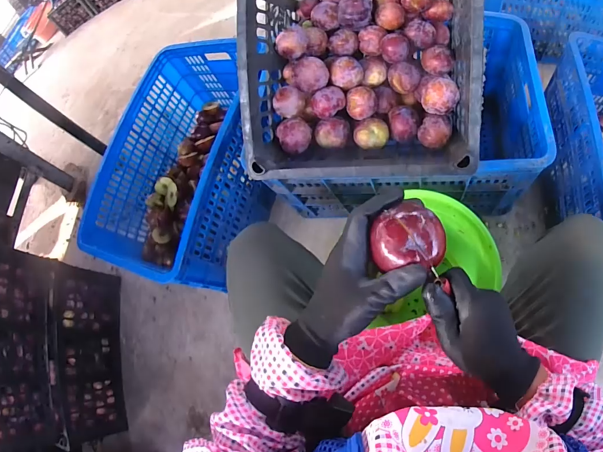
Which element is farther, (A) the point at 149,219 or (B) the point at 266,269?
(A) the point at 149,219

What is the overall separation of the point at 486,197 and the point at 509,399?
0.485 metres

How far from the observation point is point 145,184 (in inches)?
35.90

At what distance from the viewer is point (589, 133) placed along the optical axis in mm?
459

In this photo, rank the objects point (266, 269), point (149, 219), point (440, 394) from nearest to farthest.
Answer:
point (440, 394), point (266, 269), point (149, 219)

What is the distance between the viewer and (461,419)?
23.4 cm

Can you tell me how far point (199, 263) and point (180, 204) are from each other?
0.300 meters

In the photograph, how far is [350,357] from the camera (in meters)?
0.420

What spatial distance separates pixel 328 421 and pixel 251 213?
1.916ft

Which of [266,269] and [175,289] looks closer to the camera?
[266,269]

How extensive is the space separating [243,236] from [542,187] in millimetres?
688

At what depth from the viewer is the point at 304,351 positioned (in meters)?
0.330

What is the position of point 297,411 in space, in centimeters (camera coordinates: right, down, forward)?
(-1.5, 19.8, 34.8)

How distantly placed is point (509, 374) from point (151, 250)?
3.015 feet

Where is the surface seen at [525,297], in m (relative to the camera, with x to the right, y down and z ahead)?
(0.280, 0.089, 0.376)

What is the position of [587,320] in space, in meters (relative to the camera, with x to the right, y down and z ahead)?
(0.345, 0.114, 0.319)

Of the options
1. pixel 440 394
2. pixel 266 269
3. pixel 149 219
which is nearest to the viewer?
pixel 440 394

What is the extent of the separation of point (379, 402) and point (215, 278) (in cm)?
48.2

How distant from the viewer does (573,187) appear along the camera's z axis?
0.550 m

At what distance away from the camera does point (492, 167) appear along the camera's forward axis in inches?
19.34

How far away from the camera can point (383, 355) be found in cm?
41.6

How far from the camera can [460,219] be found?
1.807ft
